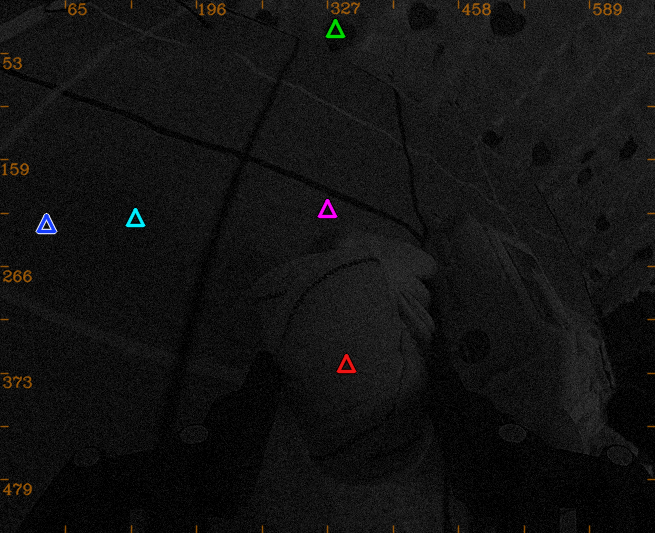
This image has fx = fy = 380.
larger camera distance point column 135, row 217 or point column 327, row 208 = Point column 327, row 208
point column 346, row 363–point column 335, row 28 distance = 21 inches
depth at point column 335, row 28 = 19 inches
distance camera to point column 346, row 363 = 4 inches
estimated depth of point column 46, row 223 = 6 inches
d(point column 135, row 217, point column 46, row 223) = 2 inches
